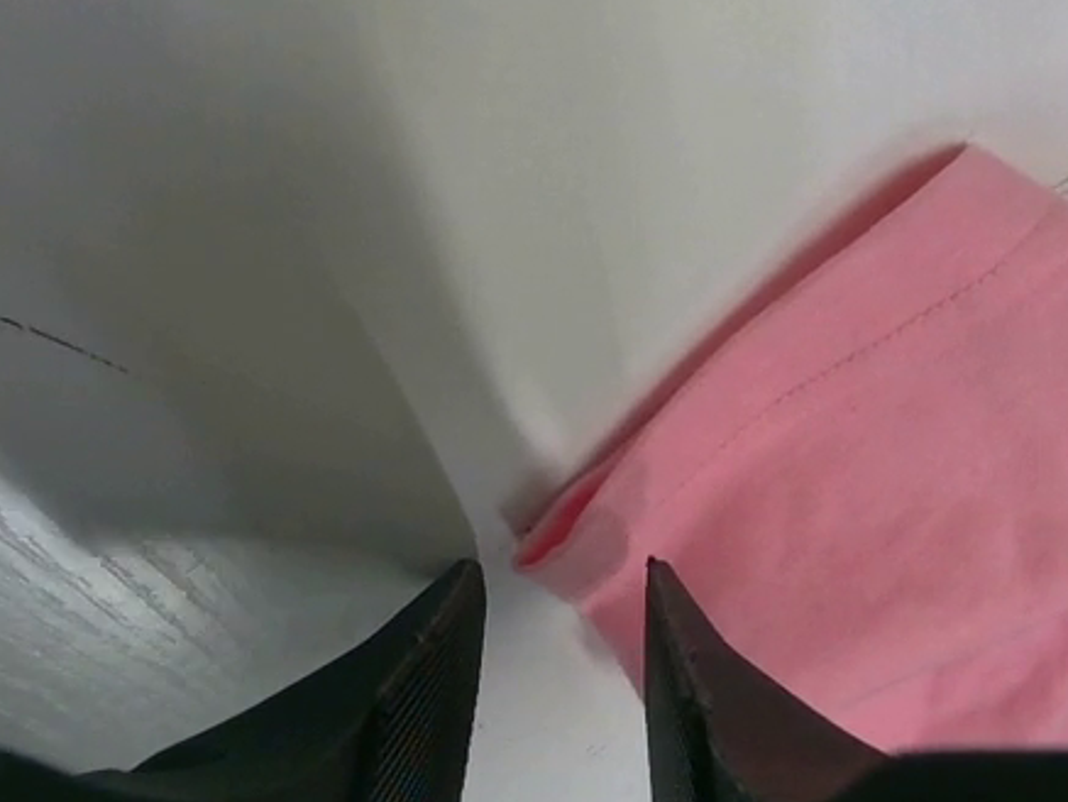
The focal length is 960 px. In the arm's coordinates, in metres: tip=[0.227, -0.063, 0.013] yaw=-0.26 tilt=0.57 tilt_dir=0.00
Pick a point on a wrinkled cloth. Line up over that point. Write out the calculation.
Wrinkled cloth: at (1027, 482)
Spot straight below the gripper: (550, 567)
Offset right in the image ≈ 0.076 m
Offset up in the image ≈ 0.003 m
Image right, in the arm's axes = (cos(yaw), sin(yaw)) = (cos(-0.26), sin(-0.26)) = (0.966, -0.257)
Image up, in the arm's axes = (-sin(yaw), cos(yaw)) = (0.257, 0.966)
Move = offset right * image right + offset up * image up = 0.076 * (0.966, -0.257) + 0.003 * (0.257, 0.966) = (0.074, -0.017) m
Goal = tip + move = (0.227, -0.063) + (0.074, -0.017) = (0.301, -0.080) m
Length of the move = sqrt(0.074^2 + (-0.017)^2) = 0.076 m
Lined up to begin with (within 0.02 m)? 0.076 >= 0.02, so no
